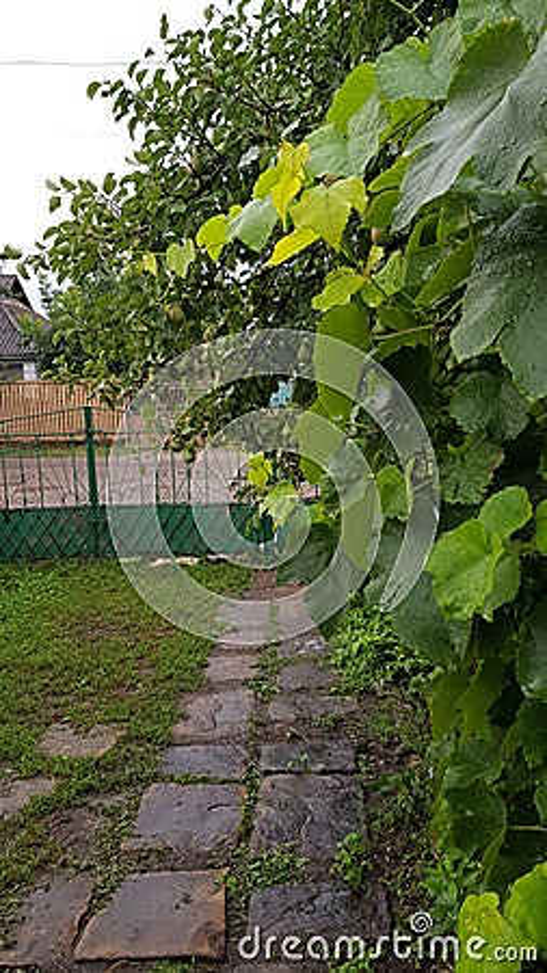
(1) I'd like the distance from the camera to the grape leaf near (340, 360).
A: 1.60 m
B: 0.57 m
C: 0.95 m
Solution: A
(2) Can you tell how far the paving stone near (158, 920) is from the camera?
A: 5.71 m
B: 3.56 m
Solution: B
(3) distance the paving stone near (158, 920) and the grape leaf near (340, 360)
A: 0.58 m
B: 1.17 m
C: 4.86 m
D: 2.39 m
Solution: D
